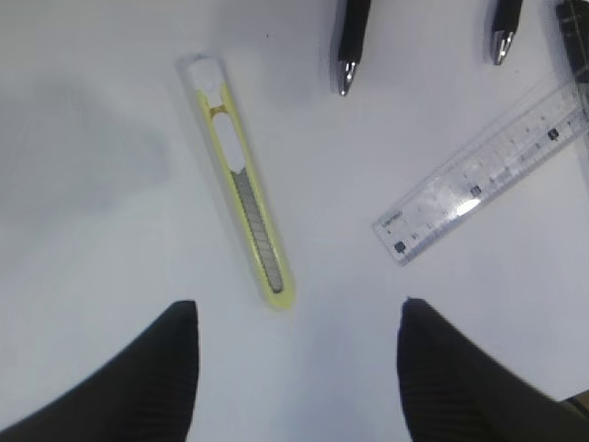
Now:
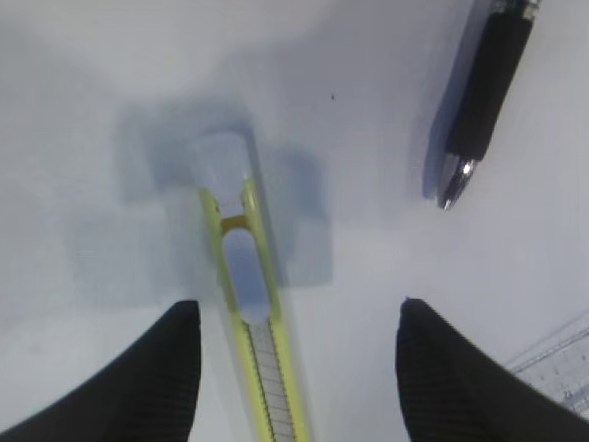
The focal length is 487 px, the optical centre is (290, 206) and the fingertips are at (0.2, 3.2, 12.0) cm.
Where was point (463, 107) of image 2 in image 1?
[343, 32]
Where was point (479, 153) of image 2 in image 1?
[355, 57]
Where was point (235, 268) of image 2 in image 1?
[221, 136]
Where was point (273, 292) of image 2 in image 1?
[246, 152]
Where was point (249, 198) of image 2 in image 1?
[225, 94]
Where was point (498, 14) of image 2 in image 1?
out of view
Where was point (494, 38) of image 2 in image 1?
out of view
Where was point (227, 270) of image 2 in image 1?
[217, 138]
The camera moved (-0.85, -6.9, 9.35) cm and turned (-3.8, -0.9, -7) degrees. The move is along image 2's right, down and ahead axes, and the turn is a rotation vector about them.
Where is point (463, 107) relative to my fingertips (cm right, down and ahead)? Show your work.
Same point in image 1: (343, 32)
Lens distortion: small
With the camera's turn undone = (343, 32) rotated by (3.8, 0.9, 7) degrees = (376, 3)
Disparity in y = 3 - 107 = -104 px
Pixels from centre = 3 - 206 = -203 px
Depth = (focal length × move down - pixels from centre × move ahead) / disparity = (487 × (-6.9) - (-203) × 9.35) / (-104) = (-3360.3 - (-1898.05)) / (-104) = -1462.25 / (-104) = 14.1 cm
Right of the camera = (x - centre x) × depth / focal length = (463 - 290) × 14.1 / 487 = 5.0 cm
Down from the camera = (y - centre y) × depth / focal length = (107 - 206) × 14.1 / 487 = -2.9 cm
From the fingertips = (right, down, depth) - fingertips = (5.0, -2.9, 14.1) - (0.2, 3.2, 12.0) = (4.8, -6.1, 2.1) cm
Would closing now pinch that exact spot? no
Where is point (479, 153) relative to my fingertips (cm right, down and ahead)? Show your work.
Same point in image 1: (355, 57)
Lens distortion: small
With the camera's turn undone = (355, 57) rotated by (3.8, 0.9, 7) degrees = (384, 30)
Disparity in y = 30 - 153 = -123 px
Pixels from centre = 30 - 206 = -176 px
Depth = (focal length × move down - pixels from centre × move ahead) / disparity = (487 × (-6.9) - (-176) × 9.35) / (-123) = (-3360.3 - (-1645.6)) / (-123) = -1714.7 / (-123) = 13.9 cm
Right of the camera = (x - centre x) × depth / focal length = (479 - 290) × 13.9 / 487 = 5.4 cm
Down from the camera = (y - centre y) × depth / focal length = (153 - 206) × 13.9 / 487 = -1.5 cm
From the fingertips = (right, down, depth) - fingertips = (5.4, -1.5, 13.9) - (0.2, 3.2, 12.0) = (5.2, -4.7, 1.9) cm
Would closing now pinch that exact spot? no
